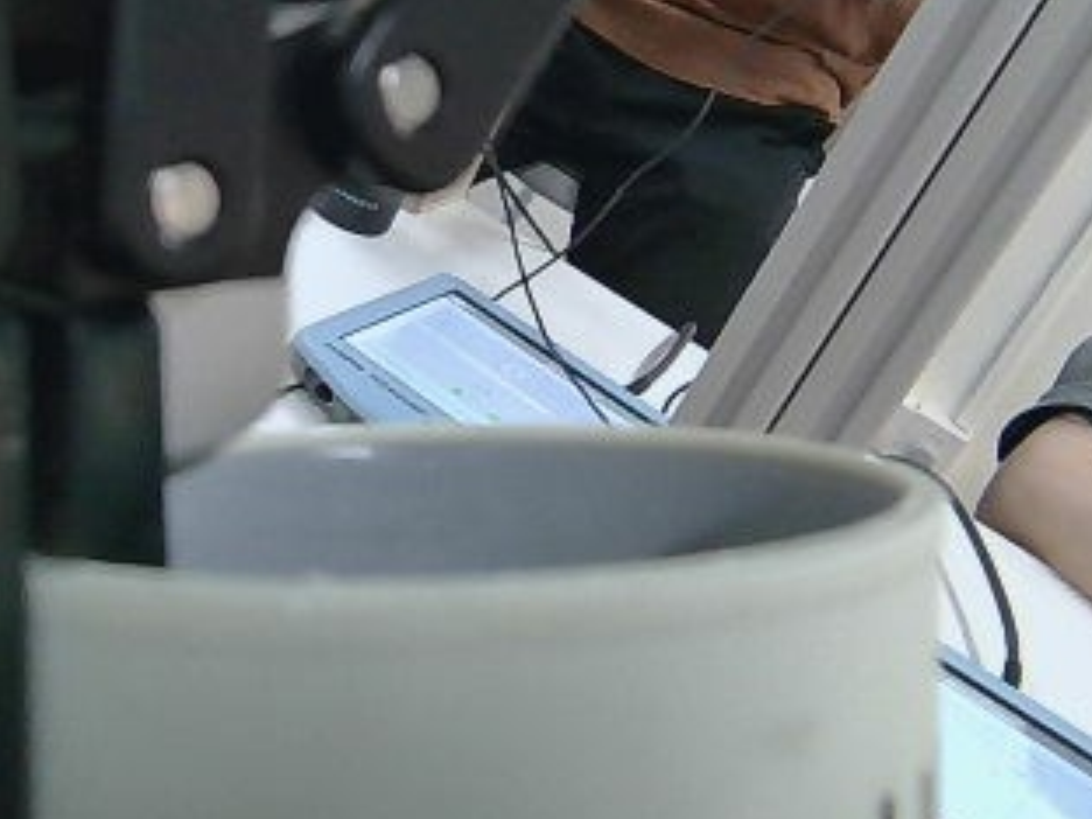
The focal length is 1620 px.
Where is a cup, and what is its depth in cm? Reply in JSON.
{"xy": [491, 771], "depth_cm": 10.9}
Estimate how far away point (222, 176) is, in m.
0.124
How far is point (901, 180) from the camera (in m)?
0.514
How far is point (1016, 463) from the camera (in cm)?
130.1
